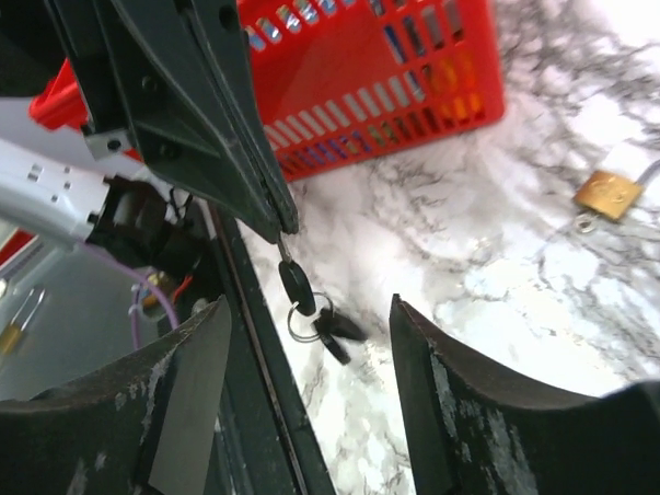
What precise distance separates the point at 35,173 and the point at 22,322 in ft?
1.55

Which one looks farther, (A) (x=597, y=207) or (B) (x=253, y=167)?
(A) (x=597, y=207)

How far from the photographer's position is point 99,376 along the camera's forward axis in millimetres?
85

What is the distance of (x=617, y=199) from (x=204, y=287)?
0.44 meters

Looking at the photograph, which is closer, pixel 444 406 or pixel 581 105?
pixel 444 406

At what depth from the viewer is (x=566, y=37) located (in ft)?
1.38

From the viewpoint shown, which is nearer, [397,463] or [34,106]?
[397,463]

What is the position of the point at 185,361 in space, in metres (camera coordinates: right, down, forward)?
(-0.034, 0.027, 0.099)

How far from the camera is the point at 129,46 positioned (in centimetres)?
16.1

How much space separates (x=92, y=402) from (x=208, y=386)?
56mm

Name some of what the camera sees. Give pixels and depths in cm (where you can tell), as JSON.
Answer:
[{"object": "brass padlock", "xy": [605, 193], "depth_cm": 32.9}, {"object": "key", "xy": [294, 285]}]

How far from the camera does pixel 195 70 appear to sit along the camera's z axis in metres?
0.15

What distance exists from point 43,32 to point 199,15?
13.3 centimetres

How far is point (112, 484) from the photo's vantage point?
0.218 ft

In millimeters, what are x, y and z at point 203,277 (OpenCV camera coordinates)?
(-161, 38, 544)

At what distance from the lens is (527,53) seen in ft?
1.44

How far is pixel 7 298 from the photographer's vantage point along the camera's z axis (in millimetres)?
837

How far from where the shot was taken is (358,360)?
389 mm
